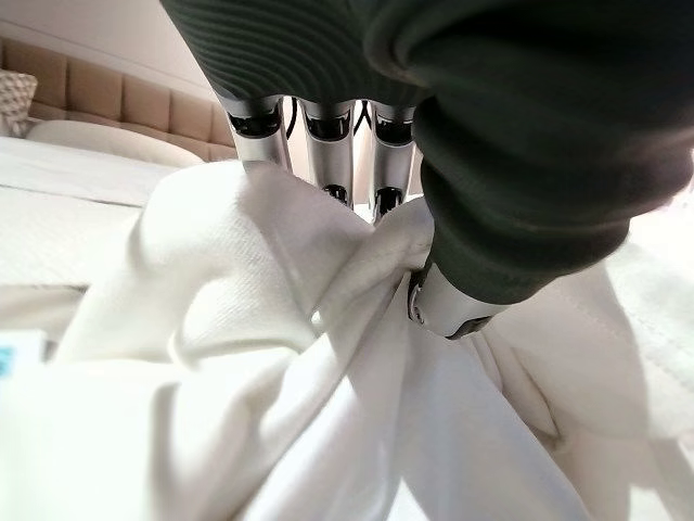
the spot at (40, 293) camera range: 0.28 m
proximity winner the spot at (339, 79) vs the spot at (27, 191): the spot at (339, 79)
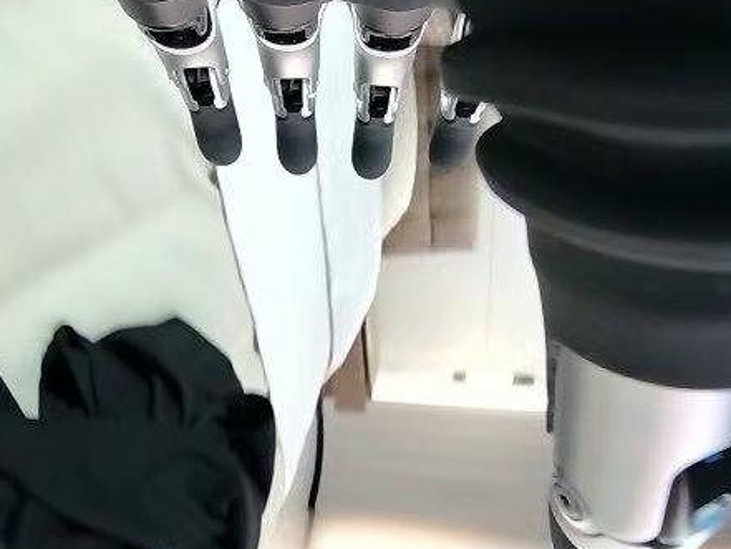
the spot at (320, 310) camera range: 0.92 m
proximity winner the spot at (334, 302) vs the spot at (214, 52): the spot at (214, 52)
